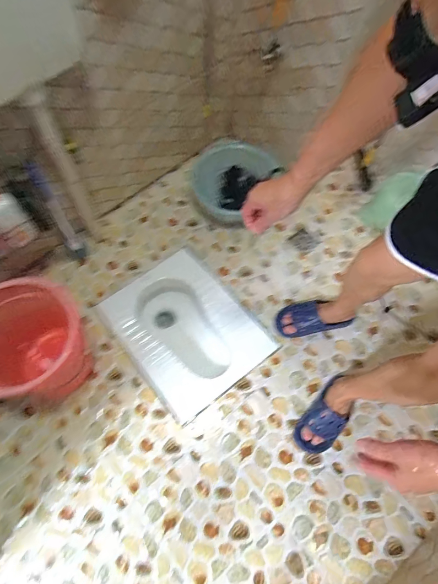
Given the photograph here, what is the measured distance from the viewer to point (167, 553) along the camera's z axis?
79.6 cm

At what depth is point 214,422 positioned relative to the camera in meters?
0.967

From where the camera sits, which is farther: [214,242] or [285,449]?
[214,242]

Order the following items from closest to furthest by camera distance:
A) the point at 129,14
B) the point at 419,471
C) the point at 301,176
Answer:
the point at 419,471 → the point at 301,176 → the point at 129,14

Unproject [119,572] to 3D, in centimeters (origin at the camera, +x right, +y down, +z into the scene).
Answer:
(-27.4, 77.4, 76.1)

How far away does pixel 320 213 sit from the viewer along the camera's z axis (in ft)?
4.387

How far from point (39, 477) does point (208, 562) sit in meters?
0.549

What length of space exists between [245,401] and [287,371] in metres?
0.170

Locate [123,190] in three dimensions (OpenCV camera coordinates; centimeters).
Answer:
(-38.2, -38.0, 129.4)

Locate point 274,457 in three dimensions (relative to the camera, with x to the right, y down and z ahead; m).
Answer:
(0.161, 0.502, 0.922)

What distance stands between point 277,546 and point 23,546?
2.366ft

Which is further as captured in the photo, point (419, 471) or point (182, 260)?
point (182, 260)

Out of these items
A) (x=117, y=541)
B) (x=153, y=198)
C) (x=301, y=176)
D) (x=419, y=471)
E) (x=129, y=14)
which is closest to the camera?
(x=419, y=471)

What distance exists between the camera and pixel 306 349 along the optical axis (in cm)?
108.4

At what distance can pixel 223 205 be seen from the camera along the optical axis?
1.308 m

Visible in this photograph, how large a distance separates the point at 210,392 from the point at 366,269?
22.80 inches

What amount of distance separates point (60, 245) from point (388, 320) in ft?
3.895

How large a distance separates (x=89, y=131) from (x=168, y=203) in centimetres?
38.6

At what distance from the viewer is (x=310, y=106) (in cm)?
115.5

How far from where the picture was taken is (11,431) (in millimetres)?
905

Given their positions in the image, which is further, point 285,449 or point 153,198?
point 153,198

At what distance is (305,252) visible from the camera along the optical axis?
4.179 ft

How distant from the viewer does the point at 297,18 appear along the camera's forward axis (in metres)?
1.040
